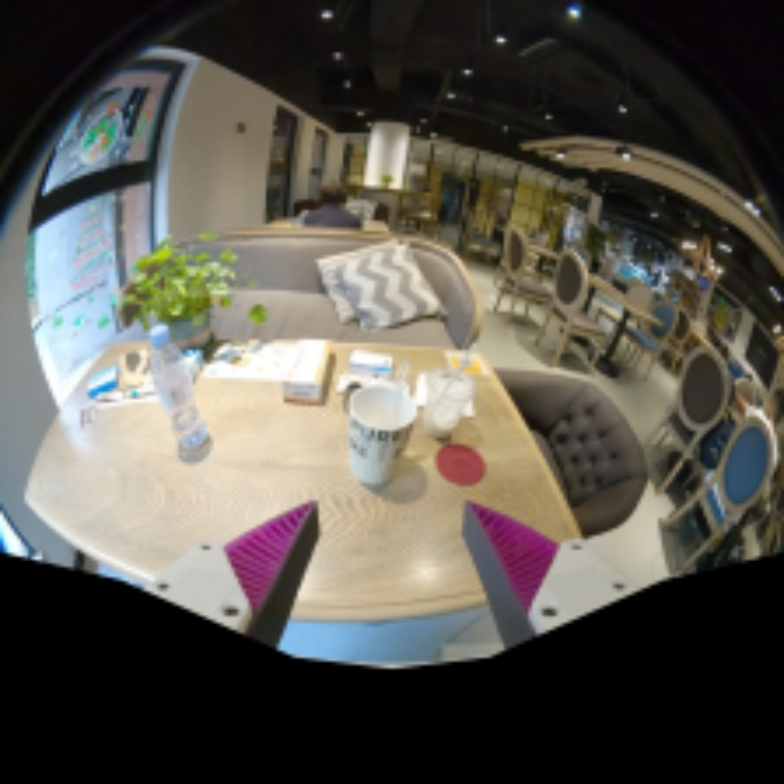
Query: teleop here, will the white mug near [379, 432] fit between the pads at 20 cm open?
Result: Yes
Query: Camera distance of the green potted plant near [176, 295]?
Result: 50.5 cm
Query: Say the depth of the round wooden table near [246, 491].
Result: 40.0 cm
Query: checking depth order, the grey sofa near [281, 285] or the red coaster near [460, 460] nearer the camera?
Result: The red coaster
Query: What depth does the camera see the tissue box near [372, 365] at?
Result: 66.8 cm
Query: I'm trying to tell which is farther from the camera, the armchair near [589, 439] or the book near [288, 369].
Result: The armchair
